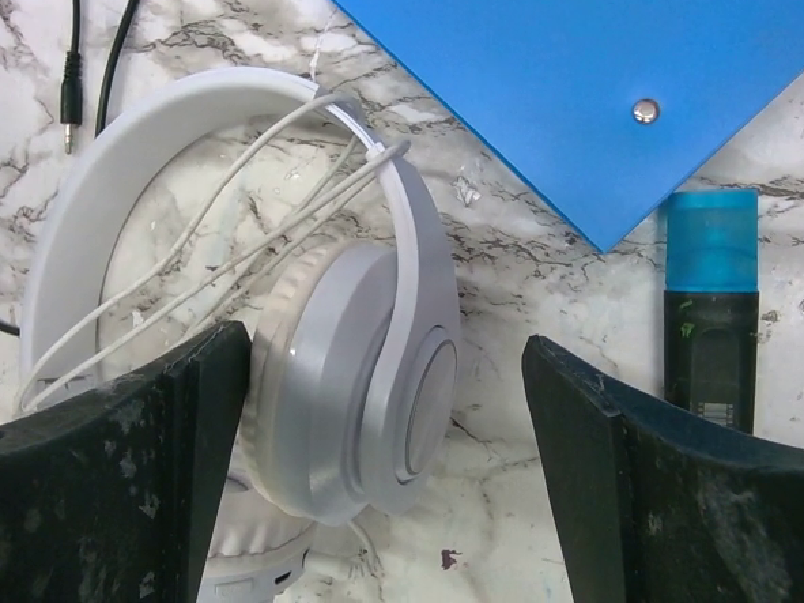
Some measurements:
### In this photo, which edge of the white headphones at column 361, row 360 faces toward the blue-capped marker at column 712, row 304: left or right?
right

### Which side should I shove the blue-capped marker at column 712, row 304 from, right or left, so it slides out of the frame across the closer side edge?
left

